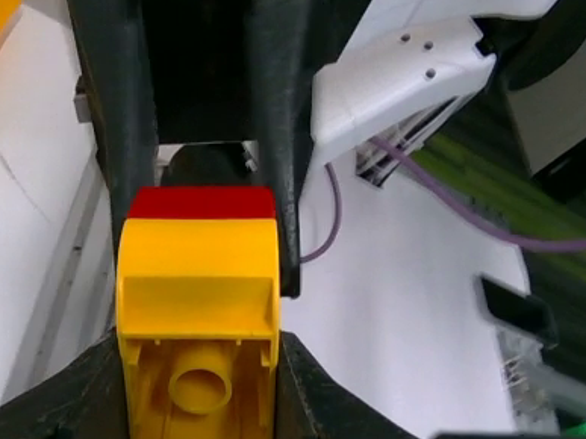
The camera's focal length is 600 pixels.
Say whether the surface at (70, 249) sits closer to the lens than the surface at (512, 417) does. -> yes
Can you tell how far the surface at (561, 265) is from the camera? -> It's roughly 314.8 centimetres from the lens.
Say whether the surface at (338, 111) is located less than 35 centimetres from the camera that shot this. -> no
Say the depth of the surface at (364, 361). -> 64.7 centimetres, roughly.
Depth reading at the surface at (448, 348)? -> Approximately 74.5 centimetres.
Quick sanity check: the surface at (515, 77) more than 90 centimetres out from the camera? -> no
